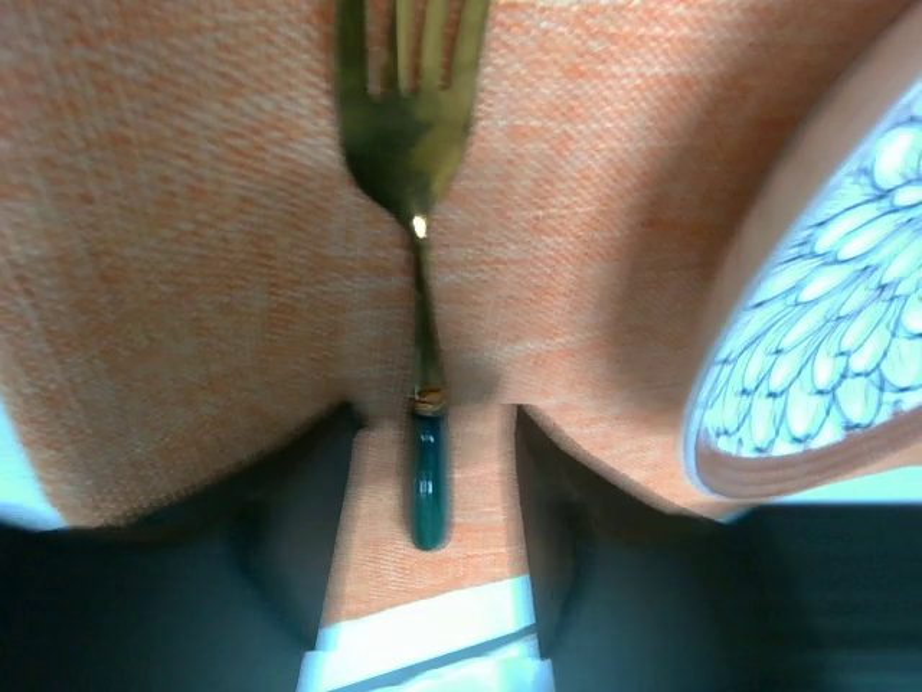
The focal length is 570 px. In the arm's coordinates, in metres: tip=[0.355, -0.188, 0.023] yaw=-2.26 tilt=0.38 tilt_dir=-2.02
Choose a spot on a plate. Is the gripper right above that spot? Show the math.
Plate: pixel (821, 346)
Where the gripper would land: (429, 415)
Offset right in the picture ≈ 0.138 m
Offset up in the picture ≈ -0.017 m (measured in the arm's xy plane; from this camera angle, the point appears above the landing spot)
Picture right, in the arm's axes = (cos(yaw), sin(yaw)) = (cos(-2.26), sin(-2.26)) = (-0.636, -0.772)
Picture up, in the arm's axes = (-sin(yaw), cos(yaw)) = (0.772, -0.636)
Move = offset right * picture right + offset up * picture up = 0.138 * (-0.636, -0.772) + (-0.017) * (0.772, -0.636) = (-0.101, -0.096) m
Target = tip + move = (0.355, -0.188) + (-0.101, -0.096) = (0.254, -0.284) m
Distance to move = sqrt((-0.101)^2 + (-0.096)^2) = 0.139 m
Lined up (within 0.02 m)? 0.139 >= 0.02, so no
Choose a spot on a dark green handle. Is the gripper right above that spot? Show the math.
Dark green handle: pixel (430, 483)
Where the gripper would land: (429, 415)
Offset right in the picture ≈ -0.002 m
Offset up in the picture ≈ -0.024 m
Picture right, in the arm's axes = (cos(yaw), sin(yaw)) = (cos(-2.26), sin(-2.26)) = (-0.636, -0.772)
Picture up, in the arm's axes = (-sin(yaw), cos(yaw)) = (0.772, -0.636)
Move = offset right * picture right + offset up * picture up = -0.002 * (-0.636, -0.772) + (-0.024) * (0.772, -0.636) = (-0.017, 0.017) m
Target = tip + move = (0.355, -0.188) + (-0.017, 0.017) = (0.338, -0.171) m
Distance to move = sqrt((-0.017)^2 + 0.017^2) = 0.024 m
Lined up (within 0.02 m)? 0.024 >= 0.02, so no
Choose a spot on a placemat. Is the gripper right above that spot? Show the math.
Placemat: pixel (218, 218)
Where the gripper would land: (429, 415)
Offset right in the picture ≈ -0.035 m
Offset up in the picture ≈ 0.068 m
Picture right, in the arm's axes = (cos(yaw), sin(yaw)) = (cos(-2.26), sin(-2.26)) = (-0.636, -0.772)
Picture up, in the arm's axes = (-sin(yaw), cos(yaw)) = (0.772, -0.636)
Move = offset right * picture right + offset up * picture up = -0.035 * (-0.636, -0.772) + 0.068 * (0.772, -0.636) = (0.075, -0.016) m
Target = tip + move = (0.355, -0.188) + (0.075, -0.016) = (0.430, -0.204) m
Distance to move = sqrt(0.075^2 + (-0.016)^2) = 0.077 m
Lined up (within 0.02 m)? 0.077 >= 0.02, so no
